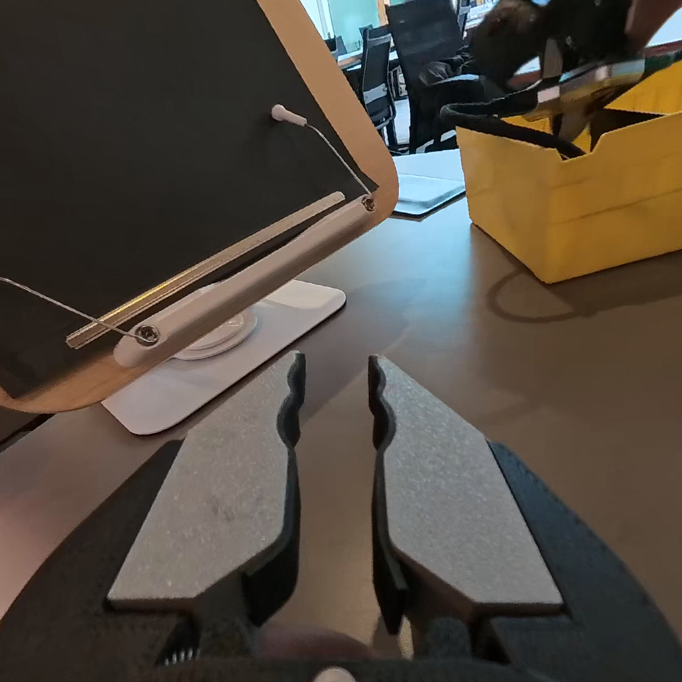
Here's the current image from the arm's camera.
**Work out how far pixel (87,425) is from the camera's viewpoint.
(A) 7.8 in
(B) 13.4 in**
B

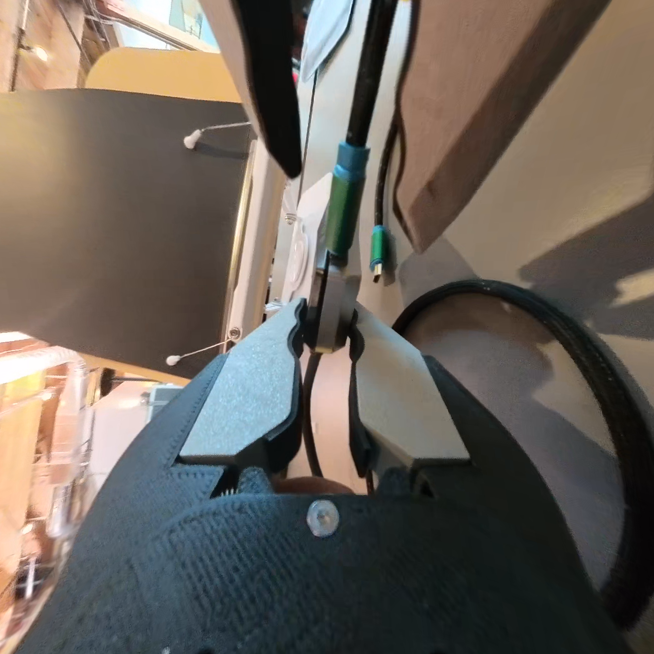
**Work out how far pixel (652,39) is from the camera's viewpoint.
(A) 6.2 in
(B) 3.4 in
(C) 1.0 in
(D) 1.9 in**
B

